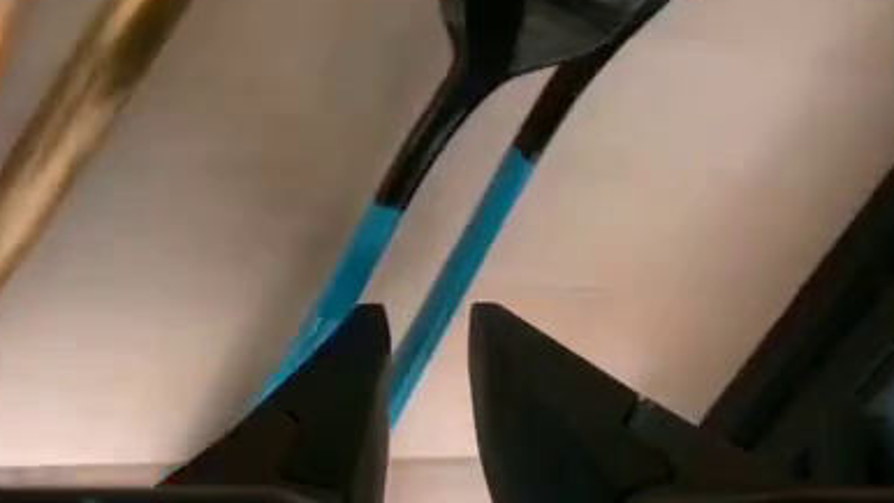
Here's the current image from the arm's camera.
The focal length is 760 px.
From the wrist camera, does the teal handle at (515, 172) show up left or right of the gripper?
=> Right
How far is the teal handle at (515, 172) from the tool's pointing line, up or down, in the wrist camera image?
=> Up by 2.2 centimeters
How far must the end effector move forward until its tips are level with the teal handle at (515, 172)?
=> About 0.6 centimeters
